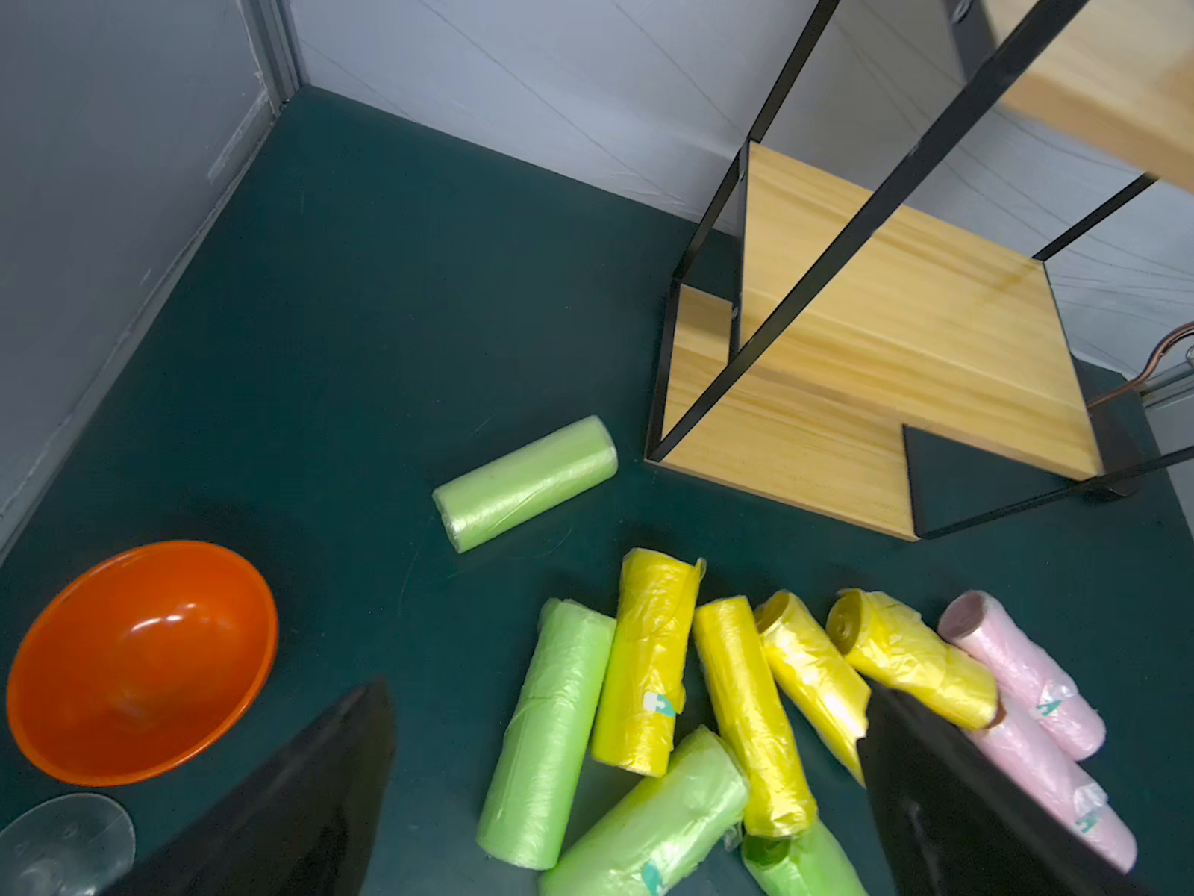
To fit around the outermost yellow roll at column 754, row 729, the fingers should spread 0.045 meters.
